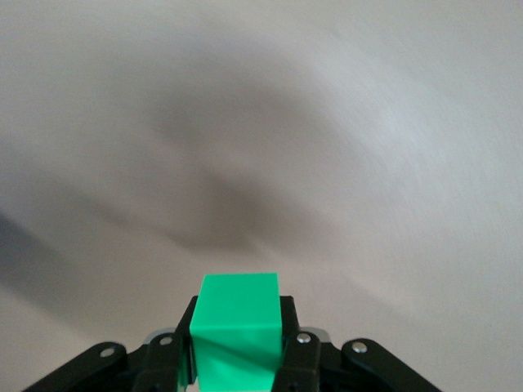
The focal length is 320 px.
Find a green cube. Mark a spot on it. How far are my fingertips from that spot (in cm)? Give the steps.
Where the fingertips would meet: at (242, 312), depth ~ 16.4 cm
Green cube: at (237, 318), depth ~ 12.2 cm
Ahead = object depth - fingertip depth = 12.2 - 16.4 = -4.2 cm
Right of the fingertips ~ 0.1 cm
Down from the fingertips ~ -1.3 cm
Distance = sqrt(ahead**2 + right**2 + down**2) = sqrt((-4.2)**2 + 0.1**2 + (-1.3)**2) = 4.4 cm
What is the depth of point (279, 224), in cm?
21.3
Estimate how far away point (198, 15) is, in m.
0.18
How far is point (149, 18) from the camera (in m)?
0.19
